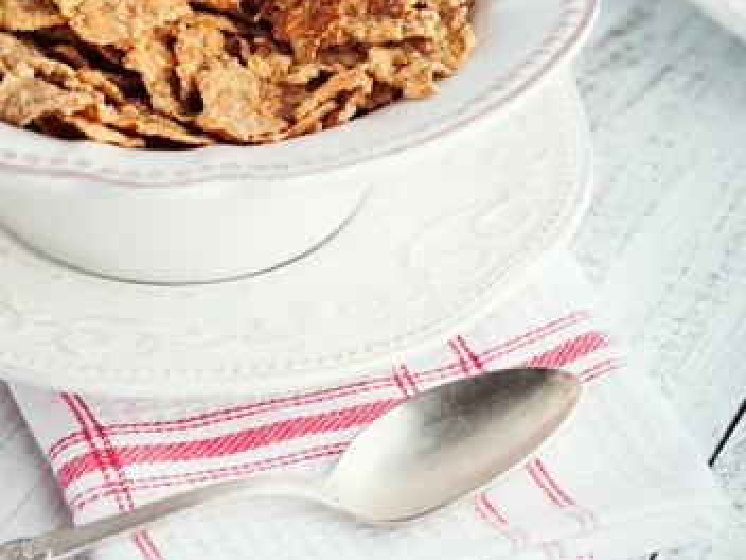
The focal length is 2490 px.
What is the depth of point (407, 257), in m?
0.521
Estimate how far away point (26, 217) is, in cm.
50.9
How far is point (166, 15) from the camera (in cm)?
49.7
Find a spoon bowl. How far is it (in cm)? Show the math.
Position in the image: (450, 442)
Endpoints: (329, 499), (579, 382)
Size in pixels = √((579 − 329)² + (499 − 382)²) = 276 px
Physical size ≈ 5.4 cm
Distance = focal length × physical size ÷ size in pixels = 2490 × 5.4 ÷ 276 = 48.7 cm
